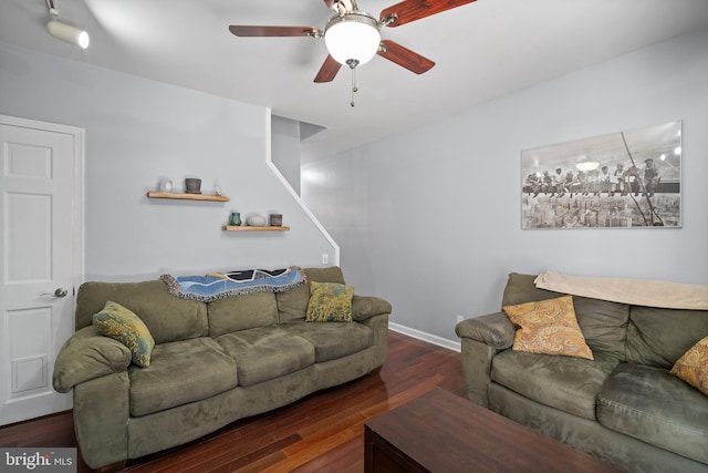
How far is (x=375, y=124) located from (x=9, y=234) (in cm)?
351

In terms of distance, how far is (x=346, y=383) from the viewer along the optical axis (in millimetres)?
2883

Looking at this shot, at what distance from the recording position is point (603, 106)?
2.64 m

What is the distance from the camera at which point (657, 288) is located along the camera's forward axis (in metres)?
2.23

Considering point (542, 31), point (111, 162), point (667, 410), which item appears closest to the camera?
point (667, 410)

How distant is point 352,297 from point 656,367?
7.40ft

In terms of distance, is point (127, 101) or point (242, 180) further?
point (242, 180)

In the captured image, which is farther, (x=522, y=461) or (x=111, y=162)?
(x=111, y=162)

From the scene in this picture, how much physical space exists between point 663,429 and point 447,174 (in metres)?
2.79

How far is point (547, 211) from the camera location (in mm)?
2955

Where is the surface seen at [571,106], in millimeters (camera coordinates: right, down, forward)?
(1885, -1123, 2811)

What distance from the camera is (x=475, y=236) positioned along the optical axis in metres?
3.52

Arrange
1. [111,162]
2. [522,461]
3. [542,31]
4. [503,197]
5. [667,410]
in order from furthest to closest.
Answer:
[503,197], [111,162], [542,31], [667,410], [522,461]

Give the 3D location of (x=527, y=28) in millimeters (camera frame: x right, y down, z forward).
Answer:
(1151, -1383, 2154)

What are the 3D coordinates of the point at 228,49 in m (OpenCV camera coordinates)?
(-0.93, -1.38, 2.39)

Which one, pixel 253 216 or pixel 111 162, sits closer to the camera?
pixel 111 162

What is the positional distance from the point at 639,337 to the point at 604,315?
0.23 metres

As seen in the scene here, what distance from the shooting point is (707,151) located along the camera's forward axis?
219 centimetres

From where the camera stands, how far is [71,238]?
2549mm

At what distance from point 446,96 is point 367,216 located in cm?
209

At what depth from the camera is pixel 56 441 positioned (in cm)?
212

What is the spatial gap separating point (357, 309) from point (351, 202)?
2.48 metres

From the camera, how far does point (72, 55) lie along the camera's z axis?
2514mm
